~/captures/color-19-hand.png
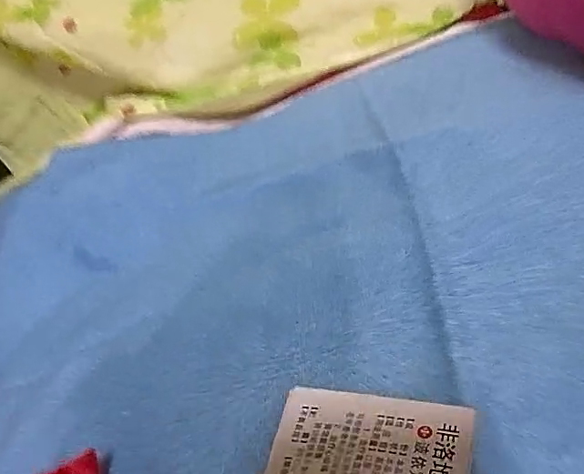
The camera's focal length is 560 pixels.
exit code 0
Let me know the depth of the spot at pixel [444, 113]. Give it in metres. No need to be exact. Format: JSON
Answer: {"answer_m": 0.41}
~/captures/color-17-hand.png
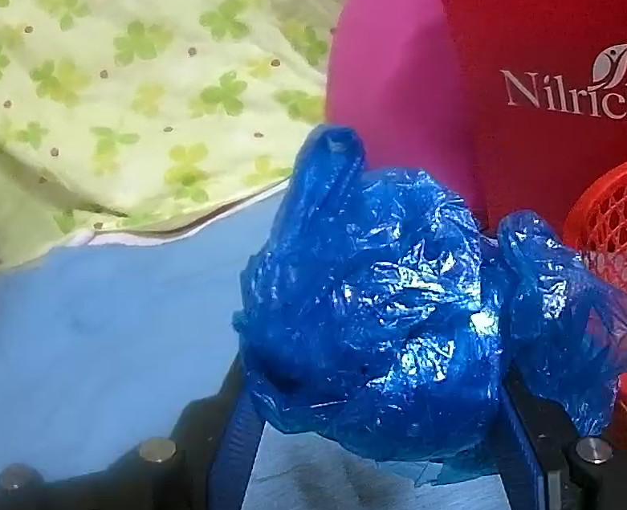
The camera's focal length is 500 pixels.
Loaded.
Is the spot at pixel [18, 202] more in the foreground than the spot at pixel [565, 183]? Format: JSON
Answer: {"answer": false}
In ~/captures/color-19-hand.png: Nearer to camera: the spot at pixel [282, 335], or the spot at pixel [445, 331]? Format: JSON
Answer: {"answer": "spot at pixel [445, 331]"}
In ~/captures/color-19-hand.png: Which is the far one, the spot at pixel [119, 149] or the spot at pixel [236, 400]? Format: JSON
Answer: {"answer": "spot at pixel [119, 149]"}
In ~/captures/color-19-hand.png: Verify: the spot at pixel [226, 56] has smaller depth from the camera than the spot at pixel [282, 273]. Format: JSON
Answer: {"answer": false}
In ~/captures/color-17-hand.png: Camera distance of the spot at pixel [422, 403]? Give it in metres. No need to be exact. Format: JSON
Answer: {"answer_m": 0.10}
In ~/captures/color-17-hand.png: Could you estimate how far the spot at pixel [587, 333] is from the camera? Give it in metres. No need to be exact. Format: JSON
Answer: {"answer_m": 0.10}
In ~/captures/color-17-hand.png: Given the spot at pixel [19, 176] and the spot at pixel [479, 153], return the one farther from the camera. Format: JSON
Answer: {"answer": "spot at pixel [19, 176]"}
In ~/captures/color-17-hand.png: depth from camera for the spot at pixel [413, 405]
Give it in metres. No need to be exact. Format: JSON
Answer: {"answer_m": 0.10}
